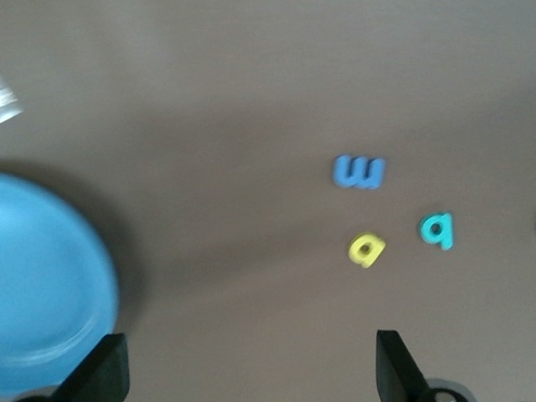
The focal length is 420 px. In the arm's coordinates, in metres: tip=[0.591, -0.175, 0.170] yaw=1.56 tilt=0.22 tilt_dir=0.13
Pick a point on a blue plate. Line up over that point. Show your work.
Blue plate: pixel (25, 298)
Where the gripper would land: (260, 191)
Offset right in the picture ≈ -0.200 m
Offset up in the picture ≈ -0.086 m
Picture right, in the arm's axes = (cos(yaw), sin(yaw)) = (cos(1.56), sin(1.56)) = (0.011, 1.000)
Picture up, in the arm's axes = (-sin(yaw), cos(yaw)) = (-1.000, 0.011)
Move = offset right × picture right + offset up × picture up = -0.200 × (0.011, 1.000) + (-0.086) × (-1.000, 0.011) = (0.084, -0.201) m
Target = tip + move = (0.591, -0.175) + (0.084, -0.201) = (0.675, -0.376) m
Distance to move = √(0.084² + (-0.201)²) = 0.218 m
Lined up to begin with (within 0.02 m)? 0.218 ≥ 0.02, so no
